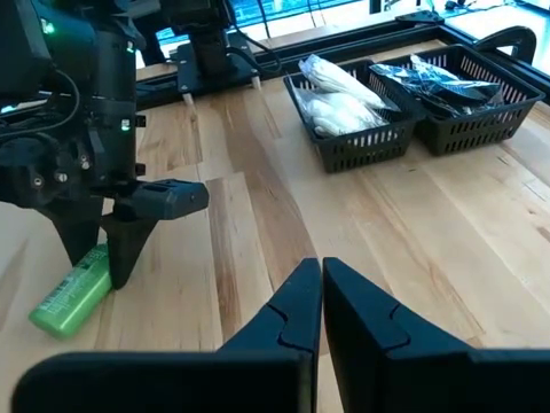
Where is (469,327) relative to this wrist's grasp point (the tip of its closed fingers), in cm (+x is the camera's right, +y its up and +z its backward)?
(11.7, -6.4, -13.8)

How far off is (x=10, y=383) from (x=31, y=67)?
22.5 centimetres

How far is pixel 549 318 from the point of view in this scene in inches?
9.47

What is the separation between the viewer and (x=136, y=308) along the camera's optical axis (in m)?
0.308

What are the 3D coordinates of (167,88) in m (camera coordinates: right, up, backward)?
(-0.163, 0.179, -0.575)

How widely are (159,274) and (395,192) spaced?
23.1cm

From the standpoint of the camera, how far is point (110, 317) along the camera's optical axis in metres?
0.306

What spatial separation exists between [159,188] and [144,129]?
0.967 feet

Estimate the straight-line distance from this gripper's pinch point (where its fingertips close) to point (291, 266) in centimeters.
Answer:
20.5

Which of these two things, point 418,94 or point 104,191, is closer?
point 104,191

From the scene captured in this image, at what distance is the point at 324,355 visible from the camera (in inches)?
9.88

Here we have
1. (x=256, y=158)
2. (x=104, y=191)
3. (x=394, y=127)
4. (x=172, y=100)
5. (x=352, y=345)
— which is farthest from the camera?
(x=172, y=100)

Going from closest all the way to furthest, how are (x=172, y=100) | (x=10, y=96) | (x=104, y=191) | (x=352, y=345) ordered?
(x=352, y=345) → (x=10, y=96) → (x=104, y=191) → (x=172, y=100)

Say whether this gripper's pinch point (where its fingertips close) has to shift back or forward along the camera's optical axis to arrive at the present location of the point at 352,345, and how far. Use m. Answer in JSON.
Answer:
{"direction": "back", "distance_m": 0.036}

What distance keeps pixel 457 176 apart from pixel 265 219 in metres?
0.193

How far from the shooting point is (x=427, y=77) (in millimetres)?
360

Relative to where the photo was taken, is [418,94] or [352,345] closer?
[352,345]

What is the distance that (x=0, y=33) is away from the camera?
0.200 metres

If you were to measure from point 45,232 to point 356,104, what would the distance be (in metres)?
0.351

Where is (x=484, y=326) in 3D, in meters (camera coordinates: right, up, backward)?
(0.142, -0.081, -0.245)

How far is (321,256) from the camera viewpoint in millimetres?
314

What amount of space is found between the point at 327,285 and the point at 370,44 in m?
0.589

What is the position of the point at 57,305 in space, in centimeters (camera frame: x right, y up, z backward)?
(-16.5, -7.6, -28.9)

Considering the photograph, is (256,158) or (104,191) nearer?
(104,191)

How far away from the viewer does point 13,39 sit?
0.199m

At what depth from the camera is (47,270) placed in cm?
35.7

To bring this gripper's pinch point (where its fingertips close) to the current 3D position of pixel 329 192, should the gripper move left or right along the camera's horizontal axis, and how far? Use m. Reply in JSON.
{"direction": "right", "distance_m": 0.039}
